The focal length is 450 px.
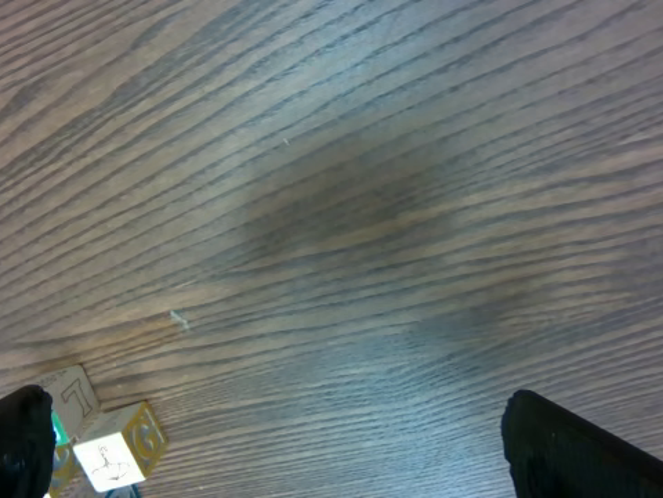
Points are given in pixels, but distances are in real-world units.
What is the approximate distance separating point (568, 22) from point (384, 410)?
7.51 inches

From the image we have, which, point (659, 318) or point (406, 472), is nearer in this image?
point (659, 318)

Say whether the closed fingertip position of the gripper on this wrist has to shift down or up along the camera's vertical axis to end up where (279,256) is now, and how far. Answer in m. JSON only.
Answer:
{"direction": "up", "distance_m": 0.031}

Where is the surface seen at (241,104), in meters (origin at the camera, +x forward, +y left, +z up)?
(0.199, 0.041, 0.065)

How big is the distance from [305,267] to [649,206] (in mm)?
150

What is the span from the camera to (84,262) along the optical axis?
223mm

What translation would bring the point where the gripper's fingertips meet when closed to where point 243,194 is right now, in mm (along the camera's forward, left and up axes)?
(115, 32, 60)

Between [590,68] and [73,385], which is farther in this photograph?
[73,385]

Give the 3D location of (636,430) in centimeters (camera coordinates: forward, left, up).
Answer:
(22.7, -14.5, -8.7)

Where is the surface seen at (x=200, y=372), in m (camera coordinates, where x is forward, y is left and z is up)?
(0.235, 0.070, -0.066)

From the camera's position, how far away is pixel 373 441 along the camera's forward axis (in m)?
0.238

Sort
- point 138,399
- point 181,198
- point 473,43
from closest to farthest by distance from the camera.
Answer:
point 473,43 → point 181,198 → point 138,399

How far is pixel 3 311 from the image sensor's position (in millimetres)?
233

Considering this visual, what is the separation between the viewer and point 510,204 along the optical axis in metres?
0.204

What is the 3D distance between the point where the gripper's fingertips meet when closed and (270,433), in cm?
16.3

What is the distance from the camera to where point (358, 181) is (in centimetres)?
20.5

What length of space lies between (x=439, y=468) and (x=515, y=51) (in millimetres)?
202

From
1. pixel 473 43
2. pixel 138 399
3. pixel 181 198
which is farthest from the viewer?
pixel 138 399

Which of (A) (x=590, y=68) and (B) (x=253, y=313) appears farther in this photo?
(B) (x=253, y=313)

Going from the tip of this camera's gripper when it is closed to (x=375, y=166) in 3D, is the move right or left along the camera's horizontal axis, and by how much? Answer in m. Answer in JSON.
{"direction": "right", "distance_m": 0.028}

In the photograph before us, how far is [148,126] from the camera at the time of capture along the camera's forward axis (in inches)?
8.03

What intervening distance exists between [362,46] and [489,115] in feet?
0.201

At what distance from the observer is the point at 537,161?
199mm

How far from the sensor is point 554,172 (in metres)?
0.200

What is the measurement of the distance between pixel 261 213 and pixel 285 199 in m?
0.013

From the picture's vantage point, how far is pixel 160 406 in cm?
24.1

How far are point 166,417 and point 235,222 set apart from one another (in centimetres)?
12.0
